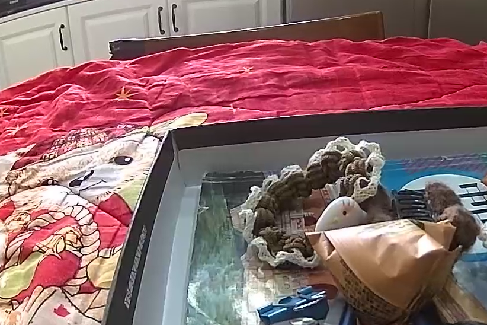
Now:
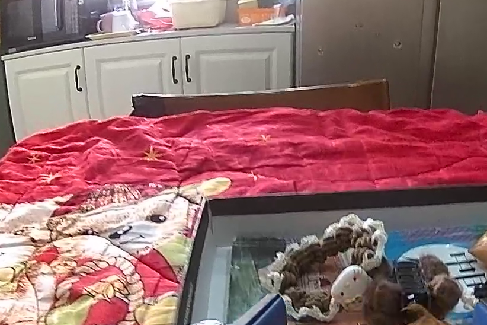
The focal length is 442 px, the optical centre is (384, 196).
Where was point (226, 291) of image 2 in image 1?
[192, 236]
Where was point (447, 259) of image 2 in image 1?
[456, 190]
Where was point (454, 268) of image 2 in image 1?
[465, 201]
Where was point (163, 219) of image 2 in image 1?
[128, 160]
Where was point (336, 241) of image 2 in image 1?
[322, 169]
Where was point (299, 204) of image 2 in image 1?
[280, 130]
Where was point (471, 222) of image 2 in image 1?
[482, 149]
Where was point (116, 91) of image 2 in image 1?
[102, 47]
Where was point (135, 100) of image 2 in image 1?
[113, 46]
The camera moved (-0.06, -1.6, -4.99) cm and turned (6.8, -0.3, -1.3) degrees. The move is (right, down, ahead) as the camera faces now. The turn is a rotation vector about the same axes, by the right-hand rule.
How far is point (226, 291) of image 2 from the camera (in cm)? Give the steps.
In image 1: (192, 236)
Lens distortion: too large to triangulate
Estimated depth ≈ 25.6 cm
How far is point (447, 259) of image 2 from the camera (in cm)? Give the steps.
In image 1: (456, 190)
Lens distortion: small
With the camera's turn undone = (456, 190) rotated by (-6.8, 0.3, 1.3) degrees = (458, 244)
Parallax in y = 244 - 259 = -15 px
Pixels from centre = 244 - 196 = 48 px
Depth = (focal length · move down - pixels from centre · move ahead) / parallax = (442 · (-1.6) - 48 · (-4.99)) / (-15) = (-707.2 - (-239.52)) / (-15) = -467.68 / (-15) = 31.2 cm
